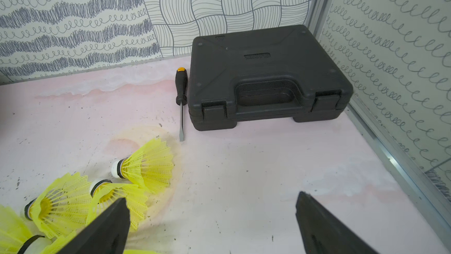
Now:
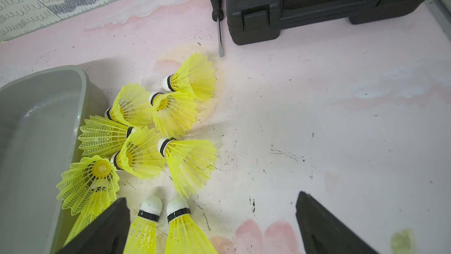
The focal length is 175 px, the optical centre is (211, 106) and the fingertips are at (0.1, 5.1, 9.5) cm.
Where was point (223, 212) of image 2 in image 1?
out of view
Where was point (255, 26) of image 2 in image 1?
[213, 117]
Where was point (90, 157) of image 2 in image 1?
out of view
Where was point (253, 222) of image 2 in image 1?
out of view
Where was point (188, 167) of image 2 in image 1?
out of view
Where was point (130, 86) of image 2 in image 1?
[69, 175]
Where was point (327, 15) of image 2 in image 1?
[274, 114]
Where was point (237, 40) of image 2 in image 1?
[197, 127]
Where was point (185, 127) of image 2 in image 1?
[130, 227]
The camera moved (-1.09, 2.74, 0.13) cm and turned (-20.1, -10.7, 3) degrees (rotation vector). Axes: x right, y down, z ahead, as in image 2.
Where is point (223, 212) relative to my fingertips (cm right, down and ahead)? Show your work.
Same point in image 1: out of view, so can't triangulate
Depth by eye ≈ 20.6 cm
Right of the camera ≈ 1.4 cm
Down from the camera ≈ 11.6 cm
Offset = (right, down, depth) − fingertips = (1.4, 11.6, 20.6) − (0.1, 5.1, 9.5) = (1.3, 6.5, 11.1) cm
Between the fingers? no
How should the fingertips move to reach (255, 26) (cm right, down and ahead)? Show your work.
Same point in image 1: (213, 117)
Lens distortion: small, but non-square pixels can throw off triangulation
Depth by eye ≈ 23.7 cm
Right of the camera ≈ 6.0 cm
Down from the camera ≈ -10.1 cm
Offset = (right, down, depth) − fingertips = (6.0, -10.1, 23.7) − (0.1, 5.1, 9.5) = (5.9, -15.2, 14.2) cm
Between the fingers? no
